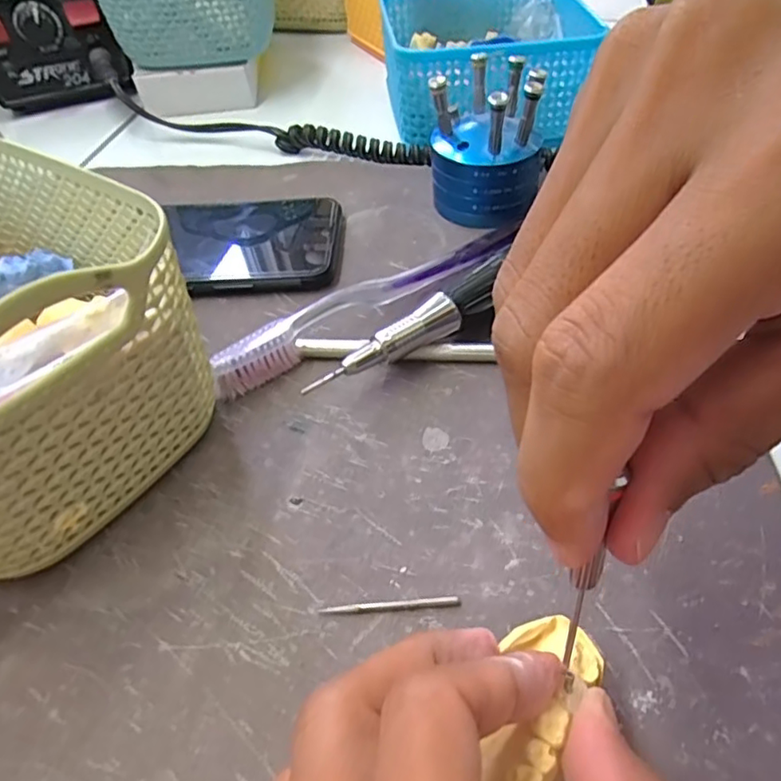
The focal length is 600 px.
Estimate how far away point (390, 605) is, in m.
0.181
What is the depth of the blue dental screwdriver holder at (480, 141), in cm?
31.7
